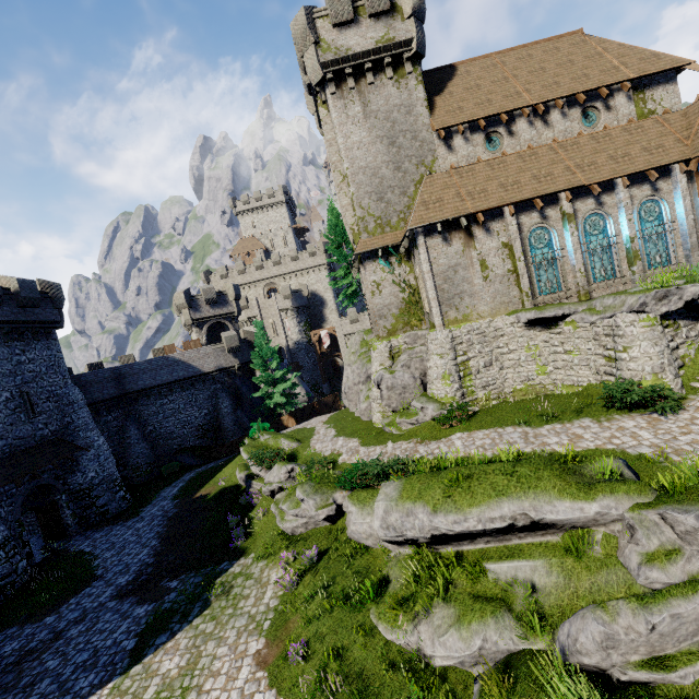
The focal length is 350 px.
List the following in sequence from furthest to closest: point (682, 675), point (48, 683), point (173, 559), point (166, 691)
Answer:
point (173, 559) > point (48, 683) > point (166, 691) > point (682, 675)

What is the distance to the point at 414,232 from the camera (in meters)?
19.2

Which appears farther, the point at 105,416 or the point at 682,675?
the point at 105,416

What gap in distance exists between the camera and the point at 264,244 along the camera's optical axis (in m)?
69.6

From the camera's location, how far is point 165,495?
2627 centimetres

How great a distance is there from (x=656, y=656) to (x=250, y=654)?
32.7 feet

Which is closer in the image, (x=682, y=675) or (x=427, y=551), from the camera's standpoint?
(x=682, y=675)

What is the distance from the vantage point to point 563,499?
26.7 feet

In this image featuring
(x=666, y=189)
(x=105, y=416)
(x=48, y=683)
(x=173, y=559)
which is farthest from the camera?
(x=105, y=416)

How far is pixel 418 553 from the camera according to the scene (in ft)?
36.5

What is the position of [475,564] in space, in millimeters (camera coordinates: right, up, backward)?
(3263, -5551, -9039)

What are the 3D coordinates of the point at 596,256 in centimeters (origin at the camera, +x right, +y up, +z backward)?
(1355, 511, -1914)

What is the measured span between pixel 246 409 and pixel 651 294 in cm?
3263

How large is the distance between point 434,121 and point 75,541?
1354 inches

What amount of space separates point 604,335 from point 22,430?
106 feet

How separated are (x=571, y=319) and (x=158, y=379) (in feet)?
109

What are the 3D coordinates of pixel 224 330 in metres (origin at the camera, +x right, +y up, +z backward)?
(-15.82, 2.42, -44.22)

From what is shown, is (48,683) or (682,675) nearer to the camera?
(682,675)

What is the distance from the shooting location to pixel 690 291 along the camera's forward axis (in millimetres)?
13641

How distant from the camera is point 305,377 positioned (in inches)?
2169

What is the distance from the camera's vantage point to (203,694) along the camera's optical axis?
30.9 feet

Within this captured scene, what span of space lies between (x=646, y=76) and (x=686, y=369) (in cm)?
1887

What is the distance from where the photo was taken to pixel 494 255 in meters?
19.2
